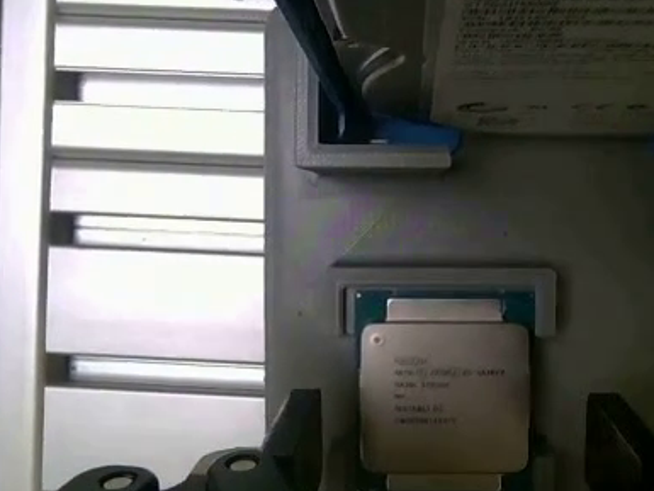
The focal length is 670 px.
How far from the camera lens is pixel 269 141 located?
180 millimetres

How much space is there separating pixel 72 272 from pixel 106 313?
0.015 m

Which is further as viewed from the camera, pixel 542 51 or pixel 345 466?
pixel 345 466

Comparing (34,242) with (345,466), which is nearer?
(345,466)

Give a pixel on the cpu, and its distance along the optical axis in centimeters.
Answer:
(445,400), 16.3 centimeters

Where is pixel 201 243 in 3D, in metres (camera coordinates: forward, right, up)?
(0.191, -0.035, 0.001)

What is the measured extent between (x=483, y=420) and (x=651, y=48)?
0.104 metres

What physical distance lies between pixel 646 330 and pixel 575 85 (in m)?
0.089

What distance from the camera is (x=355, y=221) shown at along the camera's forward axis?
6.93 inches

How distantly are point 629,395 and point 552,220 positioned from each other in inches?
1.99

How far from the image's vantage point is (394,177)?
17.4 cm

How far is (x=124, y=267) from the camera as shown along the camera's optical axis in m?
0.194

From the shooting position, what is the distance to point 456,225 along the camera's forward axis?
6.80 inches

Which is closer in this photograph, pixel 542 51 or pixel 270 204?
pixel 542 51

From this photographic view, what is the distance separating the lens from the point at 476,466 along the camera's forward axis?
0.163 metres

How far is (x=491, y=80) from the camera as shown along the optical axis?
0.105 m

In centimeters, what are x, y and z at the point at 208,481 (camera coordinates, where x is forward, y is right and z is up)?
(10.7, -1.8, -3.6)

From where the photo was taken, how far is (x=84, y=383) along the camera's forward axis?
200 mm
